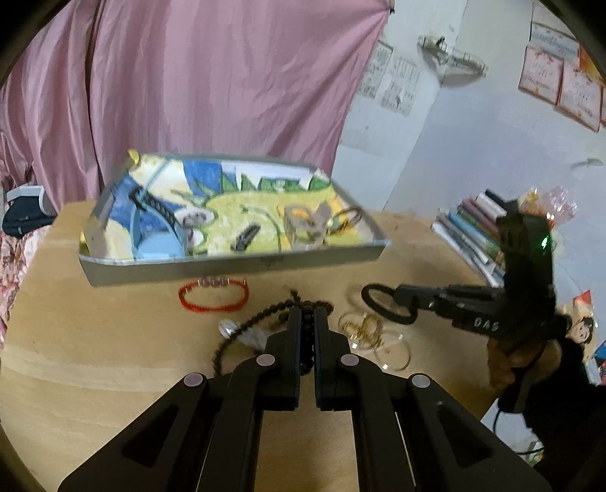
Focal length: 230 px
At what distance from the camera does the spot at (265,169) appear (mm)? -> 401 millimeters
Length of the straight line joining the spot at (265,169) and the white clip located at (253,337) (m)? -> 0.32 meters
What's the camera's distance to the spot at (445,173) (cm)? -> 90 centimeters
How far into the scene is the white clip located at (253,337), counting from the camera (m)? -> 0.17 meters
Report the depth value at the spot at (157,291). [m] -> 0.17 meters
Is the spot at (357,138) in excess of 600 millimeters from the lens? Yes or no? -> yes
